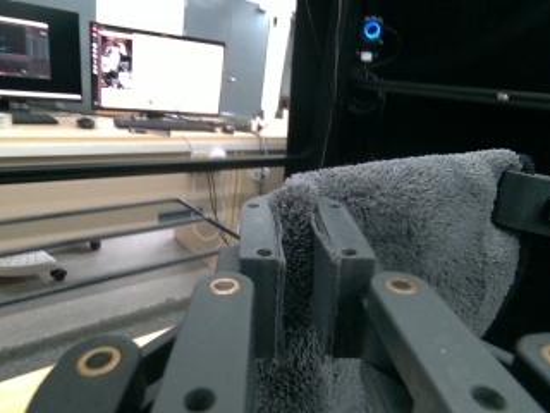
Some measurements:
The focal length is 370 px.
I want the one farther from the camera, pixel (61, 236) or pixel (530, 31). pixel (61, 236)
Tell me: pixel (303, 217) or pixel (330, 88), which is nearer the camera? pixel (303, 217)
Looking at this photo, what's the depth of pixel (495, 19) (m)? about 1.16 m
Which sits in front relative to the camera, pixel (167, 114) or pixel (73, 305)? pixel (73, 305)
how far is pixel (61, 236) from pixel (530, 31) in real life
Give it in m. about 1.66 m
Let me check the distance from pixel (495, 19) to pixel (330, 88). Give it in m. about 0.56 m
